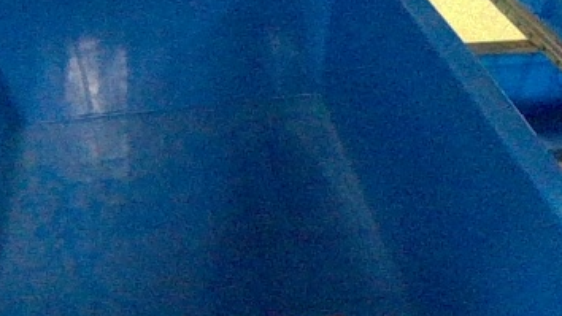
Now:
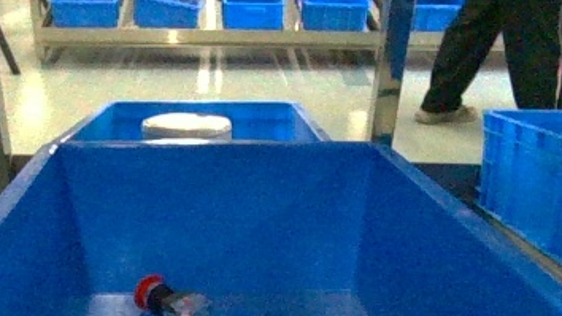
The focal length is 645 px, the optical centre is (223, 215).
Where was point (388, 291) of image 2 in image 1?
[357, 109]
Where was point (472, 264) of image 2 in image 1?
[453, 118]
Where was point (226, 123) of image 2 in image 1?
out of view
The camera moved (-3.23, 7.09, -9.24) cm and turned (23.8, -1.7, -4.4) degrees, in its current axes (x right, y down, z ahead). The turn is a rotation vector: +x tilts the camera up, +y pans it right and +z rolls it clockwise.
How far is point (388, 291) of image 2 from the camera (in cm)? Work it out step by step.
Match in image 1: (357, 109)
Lens distortion: small
Without the rotation = (357, 109) rotated by (-23.8, 1.7, 4.4) degrees = (378, 393)
Shift in y = 393 − 291 = 102 px
Pixels from centre = 393 − 215 = 178 px
Depth = (focal length × move down − pixels from centre × move ahead) ÷ shift = (645 × 7.09 − 178 × (-9.24)) ÷ 102 = (4573.05 − (-1644.72)) ÷ 102 = 6217.77 ÷ 102 = 61.0 cm
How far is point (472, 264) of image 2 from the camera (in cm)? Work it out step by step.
Match in image 1: (453, 118)
Lens distortion: small
Without the rotation = (453, 118) rotated by (-23.8, 1.7, 4.4) degrees = (479, 411)
Shift in y = 411 − 264 = 147 px
Pixels from centre = 411 − 215 = 196 px
Depth = (focal length × move down − pixels from centre × move ahead) ÷ shift = (645 × 7.09 − 196 × (-9.24)) ÷ 147 = (4573.05 − (-1811.04)) ÷ 147 = 6384.09 ÷ 147 = 43.4 cm
